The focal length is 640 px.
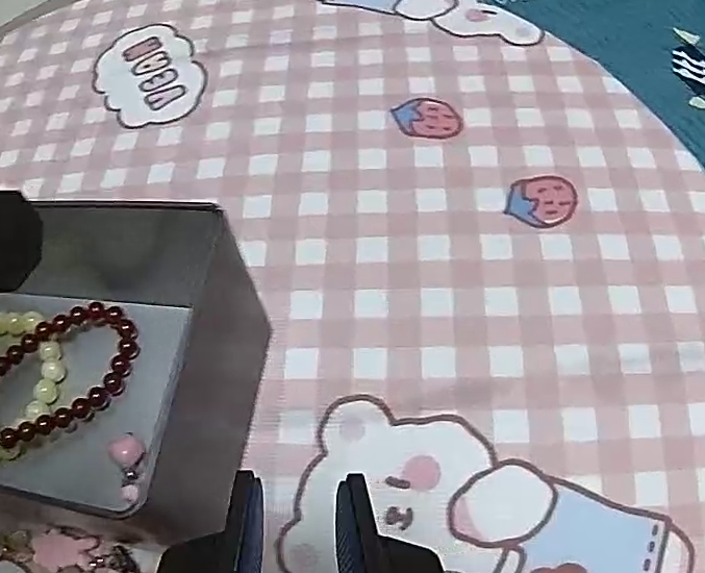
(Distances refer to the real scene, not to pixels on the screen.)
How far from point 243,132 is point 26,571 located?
21.2cm

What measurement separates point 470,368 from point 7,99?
1.011ft

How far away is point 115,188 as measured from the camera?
285mm

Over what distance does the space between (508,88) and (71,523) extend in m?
0.262

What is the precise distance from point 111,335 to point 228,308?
7.8cm

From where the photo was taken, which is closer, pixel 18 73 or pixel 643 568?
pixel 643 568

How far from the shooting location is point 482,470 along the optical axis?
0.202 m

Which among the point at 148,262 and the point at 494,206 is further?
the point at 494,206

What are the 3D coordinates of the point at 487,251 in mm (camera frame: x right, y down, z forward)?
(52, -14, 246)

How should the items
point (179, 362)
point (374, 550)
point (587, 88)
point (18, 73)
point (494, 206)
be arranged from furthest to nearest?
point (18, 73) → point (587, 88) → point (494, 206) → point (179, 362) → point (374, 550)

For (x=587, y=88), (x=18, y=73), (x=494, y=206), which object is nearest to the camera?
(x=494, y=206)

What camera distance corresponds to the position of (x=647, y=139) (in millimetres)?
270

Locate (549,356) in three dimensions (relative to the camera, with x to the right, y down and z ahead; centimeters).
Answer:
(7.0, 2.4, 22.0)

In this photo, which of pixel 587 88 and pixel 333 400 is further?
pixel 587 88

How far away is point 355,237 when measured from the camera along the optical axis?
25.6 cm

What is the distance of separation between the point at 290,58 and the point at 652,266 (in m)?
0.203

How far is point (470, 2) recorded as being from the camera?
0.332 metres

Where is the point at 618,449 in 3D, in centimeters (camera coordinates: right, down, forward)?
(9.1, 5.3, 20.0)

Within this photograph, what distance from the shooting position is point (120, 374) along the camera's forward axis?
0.742 ft

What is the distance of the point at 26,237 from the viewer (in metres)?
0.106

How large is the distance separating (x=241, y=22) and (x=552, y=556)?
311mm

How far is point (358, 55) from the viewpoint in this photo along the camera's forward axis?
31.5 cm

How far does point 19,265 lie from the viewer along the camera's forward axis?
0.347ft
